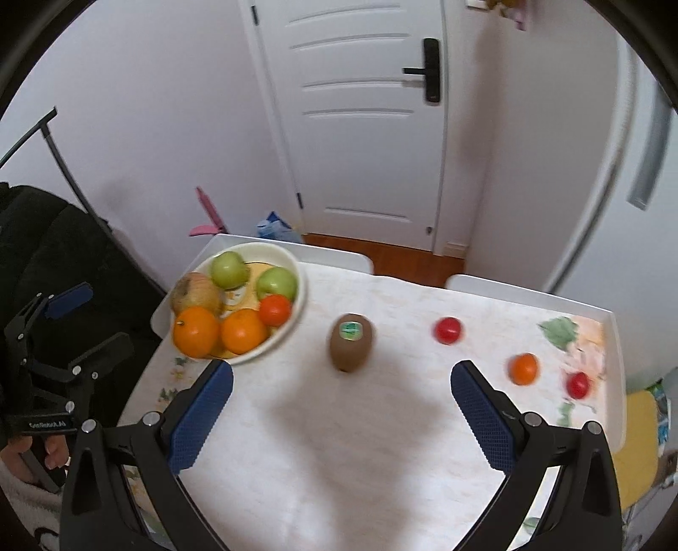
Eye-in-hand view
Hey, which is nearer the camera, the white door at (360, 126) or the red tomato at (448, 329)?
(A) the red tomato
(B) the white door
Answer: A
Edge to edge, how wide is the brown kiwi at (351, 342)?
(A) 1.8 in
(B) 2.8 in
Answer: A
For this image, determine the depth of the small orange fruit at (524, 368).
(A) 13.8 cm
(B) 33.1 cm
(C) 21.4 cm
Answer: C
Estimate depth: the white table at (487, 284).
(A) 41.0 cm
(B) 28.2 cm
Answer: B
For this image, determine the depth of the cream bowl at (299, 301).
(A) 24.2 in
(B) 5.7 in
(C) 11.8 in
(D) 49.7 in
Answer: C
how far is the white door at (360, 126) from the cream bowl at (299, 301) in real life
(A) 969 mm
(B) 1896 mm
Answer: A
